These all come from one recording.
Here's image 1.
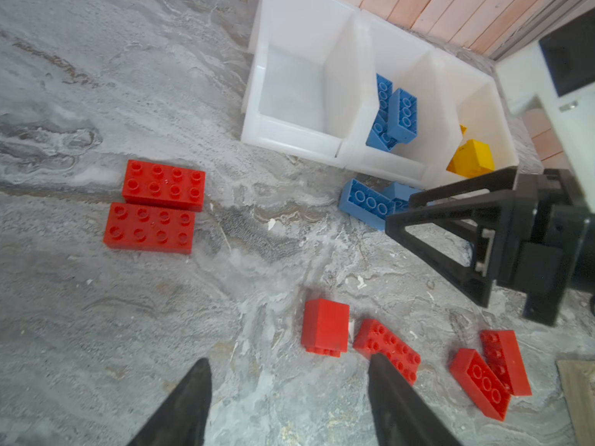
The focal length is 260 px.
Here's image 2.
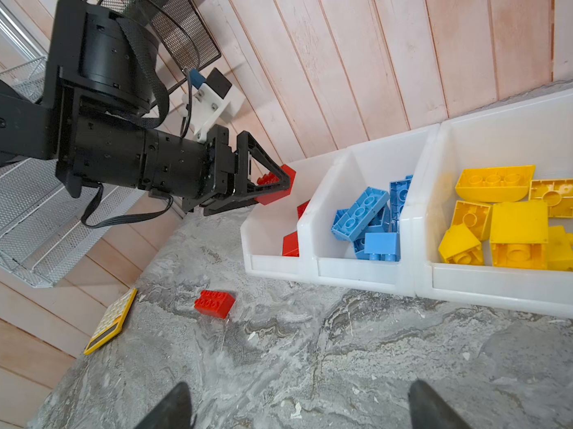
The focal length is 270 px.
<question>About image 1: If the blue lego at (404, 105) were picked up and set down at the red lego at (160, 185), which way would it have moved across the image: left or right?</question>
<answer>Left.</answer>
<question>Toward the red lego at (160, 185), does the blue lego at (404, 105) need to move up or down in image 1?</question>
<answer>Down.</answer>
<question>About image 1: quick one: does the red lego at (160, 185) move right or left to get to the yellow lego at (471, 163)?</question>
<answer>Right.</answer>
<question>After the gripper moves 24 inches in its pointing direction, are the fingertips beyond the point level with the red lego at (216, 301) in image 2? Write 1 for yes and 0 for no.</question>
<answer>1</answer>
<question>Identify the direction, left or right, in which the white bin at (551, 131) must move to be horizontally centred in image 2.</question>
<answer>Left.</answer>
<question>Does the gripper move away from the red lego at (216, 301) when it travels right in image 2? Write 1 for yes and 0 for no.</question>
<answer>1</answer>
